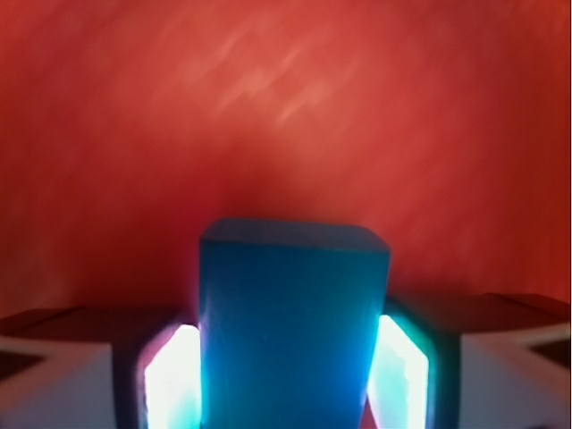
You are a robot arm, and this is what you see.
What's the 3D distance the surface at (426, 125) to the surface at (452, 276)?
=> 1.6 inches
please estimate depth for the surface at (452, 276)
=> 3.1 inches
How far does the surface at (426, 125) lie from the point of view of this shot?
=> 2.7 inches
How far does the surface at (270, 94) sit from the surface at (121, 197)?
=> 1.6 inches
